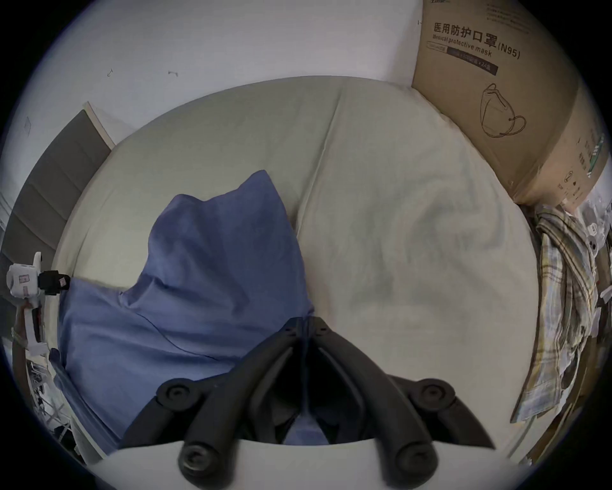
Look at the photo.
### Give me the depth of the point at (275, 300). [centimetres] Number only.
13.9

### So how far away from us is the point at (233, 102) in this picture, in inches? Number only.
14.1

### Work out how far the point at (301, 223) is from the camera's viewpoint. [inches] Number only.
6.5

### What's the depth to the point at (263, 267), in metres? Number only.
0.150

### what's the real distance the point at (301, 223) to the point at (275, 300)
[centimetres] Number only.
7.2

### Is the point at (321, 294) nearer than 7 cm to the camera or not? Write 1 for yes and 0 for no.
0

